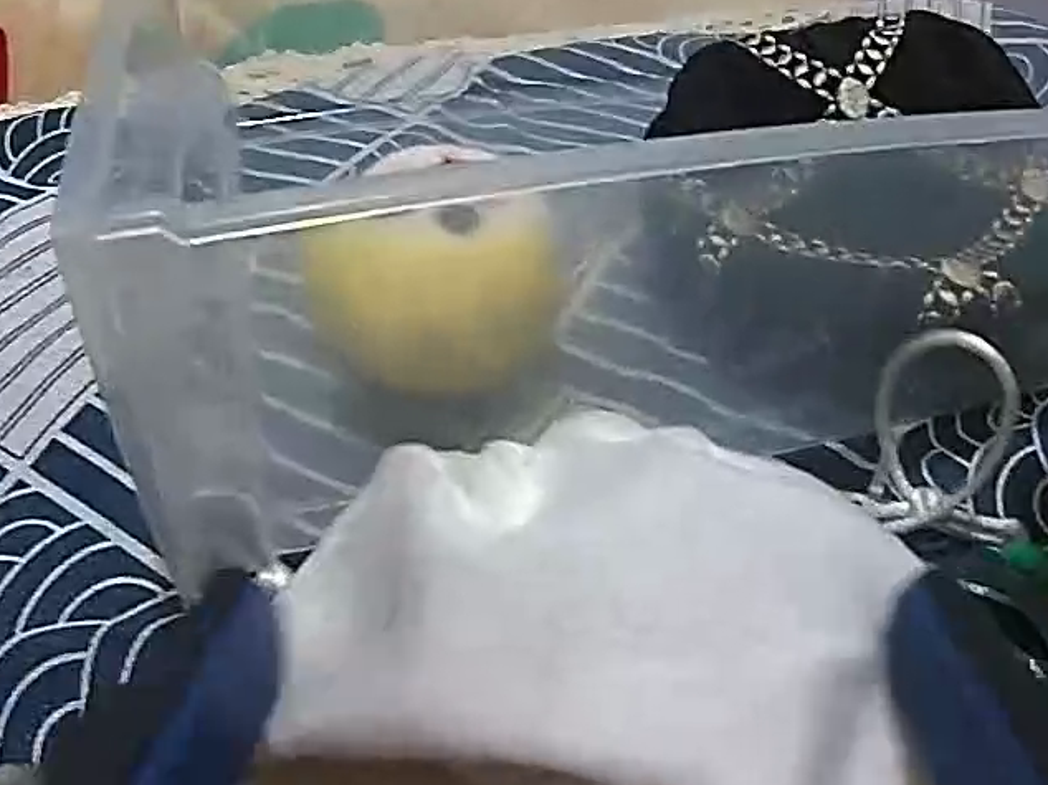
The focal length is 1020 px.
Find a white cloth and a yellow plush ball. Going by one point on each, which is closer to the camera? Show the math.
White cloth: at (590, 661), depth ≈ 10.1 cm
Yellow plush ball: at (435, 304), depth ≈ 13.4 cm
Compare the depths: 10.1 < 13.4
Closer: white cloth
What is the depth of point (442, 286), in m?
0.13
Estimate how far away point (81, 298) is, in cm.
11.3
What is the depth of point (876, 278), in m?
0.16
